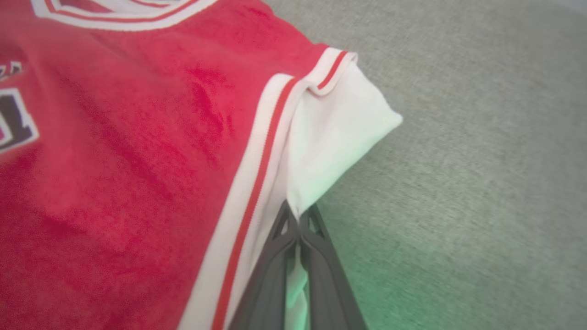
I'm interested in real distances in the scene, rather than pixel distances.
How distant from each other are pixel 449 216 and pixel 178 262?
4.78 inches

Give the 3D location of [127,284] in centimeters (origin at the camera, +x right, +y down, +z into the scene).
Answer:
(-6.8, 5.0, 9.1)

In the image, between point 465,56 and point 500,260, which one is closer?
point 500,260

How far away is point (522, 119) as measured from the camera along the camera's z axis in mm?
116

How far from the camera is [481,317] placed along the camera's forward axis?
91mm

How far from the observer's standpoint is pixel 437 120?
116 millimetres

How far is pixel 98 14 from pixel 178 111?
0.094 metres

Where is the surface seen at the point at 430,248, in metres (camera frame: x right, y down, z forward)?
(0.061, 0.037, 0.099)

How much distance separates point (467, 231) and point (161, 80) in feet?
0.533

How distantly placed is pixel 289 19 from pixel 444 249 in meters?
0.152

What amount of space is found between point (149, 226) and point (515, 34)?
0.238 m

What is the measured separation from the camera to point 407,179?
107mm

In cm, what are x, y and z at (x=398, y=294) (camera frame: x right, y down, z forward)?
(4.5, 5.5, 9.4)

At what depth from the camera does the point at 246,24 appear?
128mm

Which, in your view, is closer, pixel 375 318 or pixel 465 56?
pixel 375 318

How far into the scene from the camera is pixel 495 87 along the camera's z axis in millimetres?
122

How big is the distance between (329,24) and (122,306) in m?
0.179

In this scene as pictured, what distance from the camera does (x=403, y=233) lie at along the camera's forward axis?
101 millimetres

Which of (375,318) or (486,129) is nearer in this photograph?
(375,318)

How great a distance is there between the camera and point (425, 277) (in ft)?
0.314

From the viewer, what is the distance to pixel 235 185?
10.1 cm
